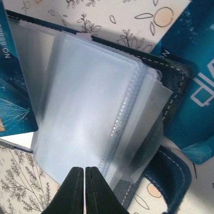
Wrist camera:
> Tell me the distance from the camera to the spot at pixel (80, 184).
Approx. 7.5 cm.
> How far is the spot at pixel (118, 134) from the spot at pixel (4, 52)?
Approx. 7.6 cm.
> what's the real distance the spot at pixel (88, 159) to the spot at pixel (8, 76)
Approx. 6.7 cm.
